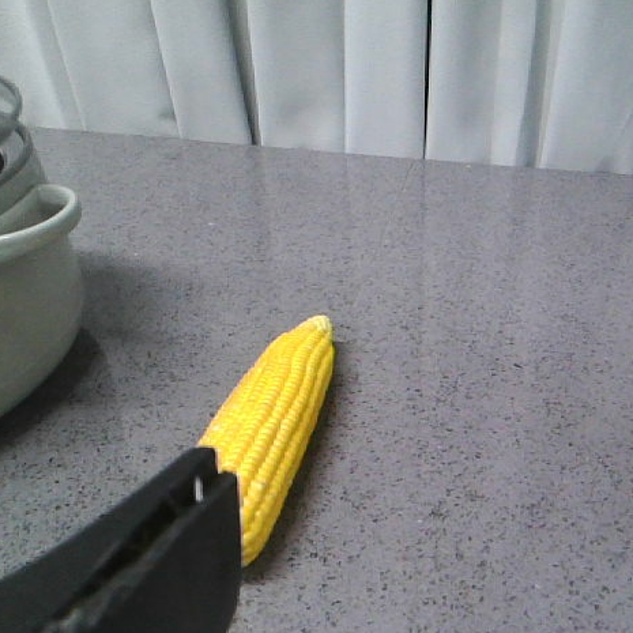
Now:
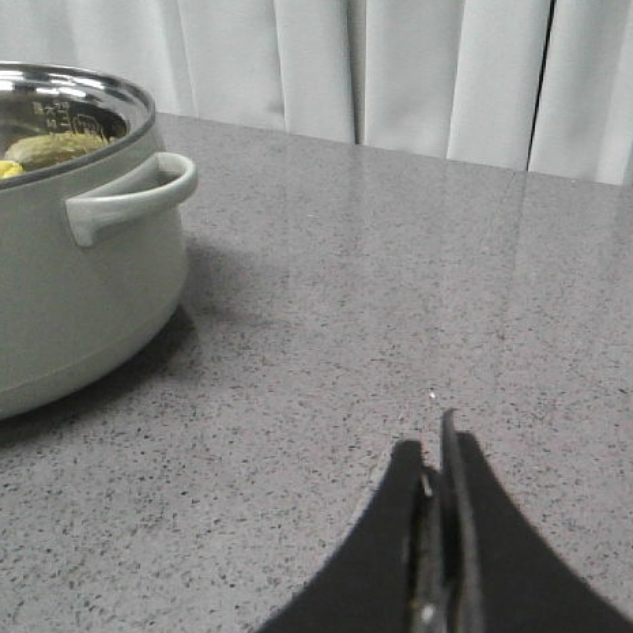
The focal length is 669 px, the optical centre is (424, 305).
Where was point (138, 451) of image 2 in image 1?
[51, 480]
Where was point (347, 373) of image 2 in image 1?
hidden
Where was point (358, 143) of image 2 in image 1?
[255, 144]
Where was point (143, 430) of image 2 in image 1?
[55, 459]
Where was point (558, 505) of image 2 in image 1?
[461, 479]
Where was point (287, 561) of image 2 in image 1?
hidden
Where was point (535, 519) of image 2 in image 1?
[440, 494]
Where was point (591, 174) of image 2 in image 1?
[485, 158]
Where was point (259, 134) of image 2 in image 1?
[152, 142]
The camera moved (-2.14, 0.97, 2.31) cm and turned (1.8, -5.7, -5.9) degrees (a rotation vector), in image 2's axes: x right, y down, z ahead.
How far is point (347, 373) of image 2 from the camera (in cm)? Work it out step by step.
In image 1: hidden, so can't triangulate
Depth ≈ 41.2 cm
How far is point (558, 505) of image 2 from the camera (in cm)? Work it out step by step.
In image 1: (461, 479)
Lens distortion: small
With the camera's turn undone = (461, 479) rotated by (-1.8, 5.7, 5.9) degrees = (509, 510)
Parallax in x = 509 - 558 = -49 px
Pixels from centre = 509 - 424 = 85 px
Depth = (focal length · move right - pixels from centre · move ahead) / parallax = (669 · (-2.14) - 85 · 2.31) / (-49) = (-1431.66 - 196.35) / (-49) = -1628.01 / (-49) = 33.2 cm
